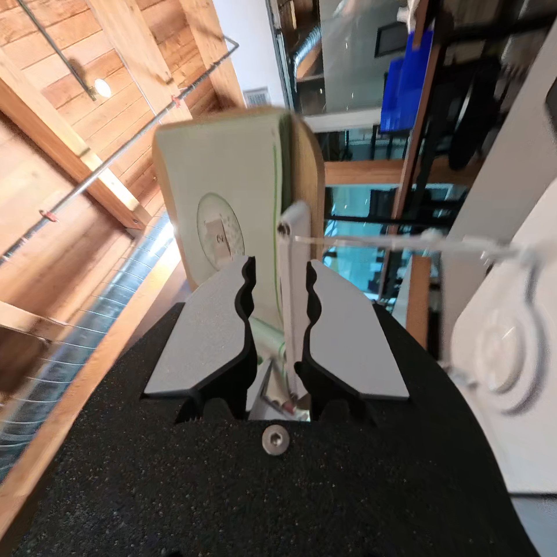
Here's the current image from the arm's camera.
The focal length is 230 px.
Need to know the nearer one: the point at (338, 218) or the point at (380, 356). point at (380, 356)
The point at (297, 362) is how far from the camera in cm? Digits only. 23
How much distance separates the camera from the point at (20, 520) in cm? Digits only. 168
